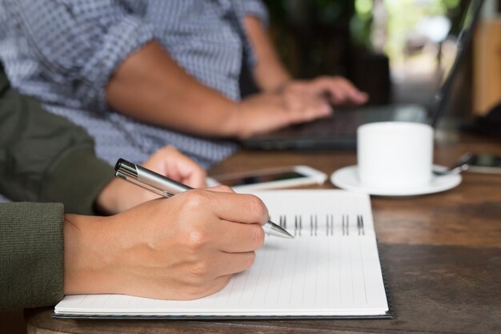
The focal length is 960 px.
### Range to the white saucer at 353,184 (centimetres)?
Around 90.5 centimetres.

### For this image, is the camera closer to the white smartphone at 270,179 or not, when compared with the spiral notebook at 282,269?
No.

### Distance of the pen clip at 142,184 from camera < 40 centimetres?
No.

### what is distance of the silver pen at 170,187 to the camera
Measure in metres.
Around 0.707 metres.

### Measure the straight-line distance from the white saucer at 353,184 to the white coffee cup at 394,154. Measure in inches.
Around 2.0 inches.

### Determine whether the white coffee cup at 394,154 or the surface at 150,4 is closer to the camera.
The white coffee cup at 394,154.

